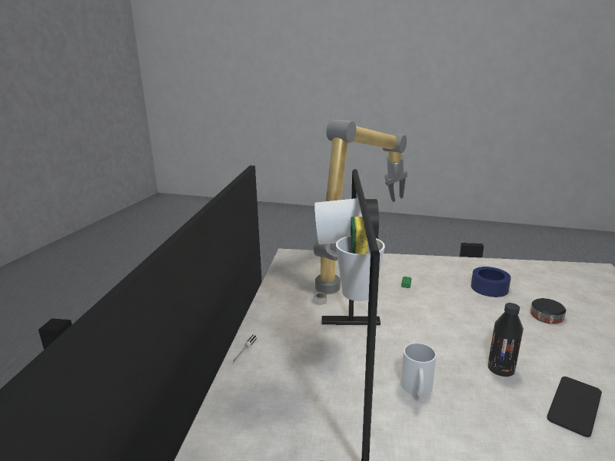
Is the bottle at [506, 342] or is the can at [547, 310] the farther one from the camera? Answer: the can
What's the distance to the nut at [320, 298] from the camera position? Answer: 4.3 feet
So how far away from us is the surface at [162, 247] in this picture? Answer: 3.0 feet
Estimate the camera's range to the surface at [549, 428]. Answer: 2.8 feet
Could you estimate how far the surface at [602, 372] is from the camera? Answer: 3.3 feet
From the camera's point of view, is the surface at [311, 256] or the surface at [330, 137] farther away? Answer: the surface at [311, 256]
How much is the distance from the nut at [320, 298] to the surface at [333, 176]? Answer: 1.2 feet
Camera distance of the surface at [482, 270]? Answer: 4.6 feet
